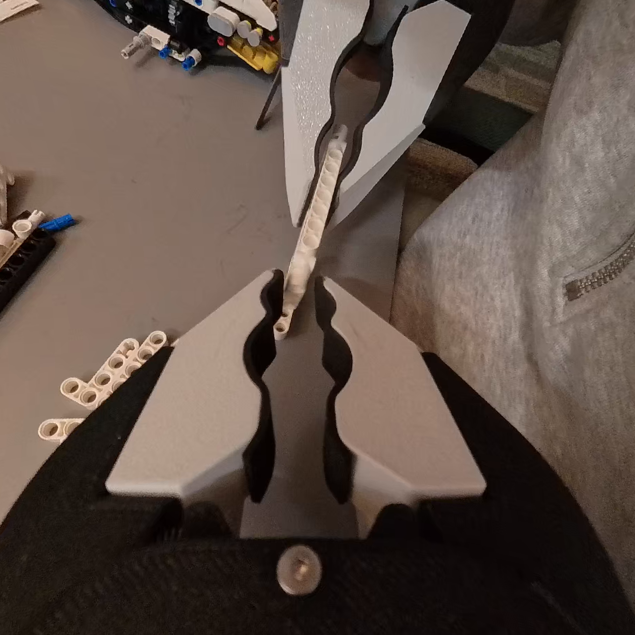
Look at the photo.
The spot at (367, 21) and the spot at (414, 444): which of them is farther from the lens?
the spot at (367, 21)
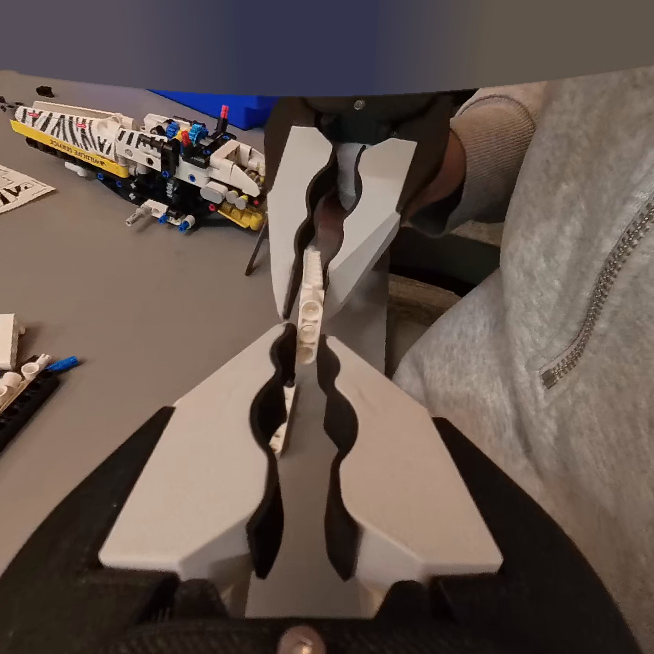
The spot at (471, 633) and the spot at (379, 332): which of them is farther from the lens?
the spot at (379, 332)
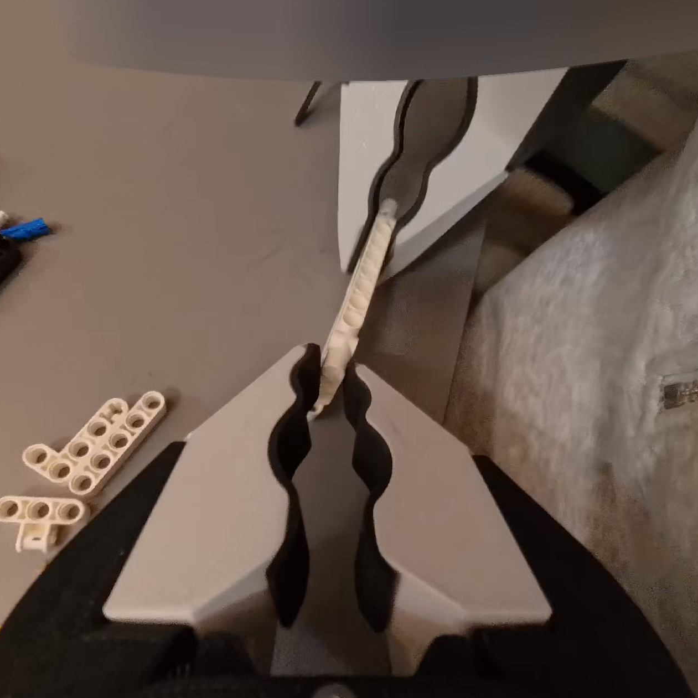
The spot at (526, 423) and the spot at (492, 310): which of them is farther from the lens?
the spot at (492, 310)
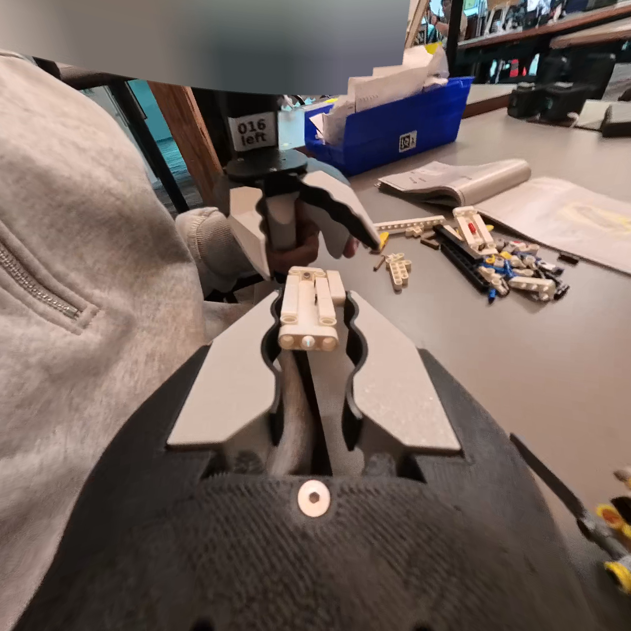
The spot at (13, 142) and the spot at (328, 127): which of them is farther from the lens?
the spot at (328, 127)
